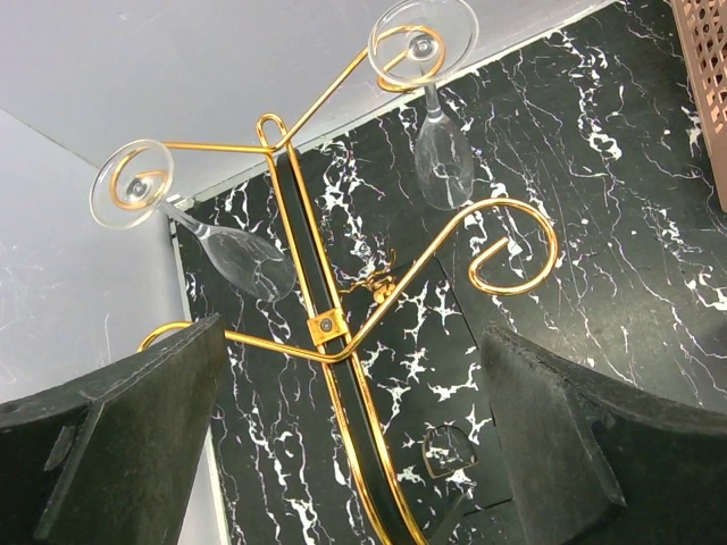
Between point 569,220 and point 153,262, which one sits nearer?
point 569,220

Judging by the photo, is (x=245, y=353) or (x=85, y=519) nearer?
(x=85, y=519)

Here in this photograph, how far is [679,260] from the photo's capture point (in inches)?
17.57

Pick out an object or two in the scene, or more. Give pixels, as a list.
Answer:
- gold wine glass rack [329,375]

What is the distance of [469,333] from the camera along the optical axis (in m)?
0.471

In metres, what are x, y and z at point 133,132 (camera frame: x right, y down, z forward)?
(-0.284, -0.183, 0.565)

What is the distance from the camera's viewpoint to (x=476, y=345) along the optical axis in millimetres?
467

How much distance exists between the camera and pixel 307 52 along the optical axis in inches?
21.17

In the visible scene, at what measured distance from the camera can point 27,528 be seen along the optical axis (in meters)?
0.065

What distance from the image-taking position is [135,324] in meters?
0.552

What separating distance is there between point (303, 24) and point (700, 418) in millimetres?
545

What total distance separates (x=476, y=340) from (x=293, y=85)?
0.390 metres

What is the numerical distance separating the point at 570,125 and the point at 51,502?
0.589 metres

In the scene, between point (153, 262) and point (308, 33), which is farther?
point (153, 262)

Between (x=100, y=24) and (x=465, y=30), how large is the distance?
0.379 m

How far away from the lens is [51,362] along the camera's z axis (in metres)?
0.424

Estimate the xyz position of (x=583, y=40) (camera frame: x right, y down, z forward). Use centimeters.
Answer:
(28.7, -29.6, 55.4)

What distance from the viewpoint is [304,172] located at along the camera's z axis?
0.625 metres
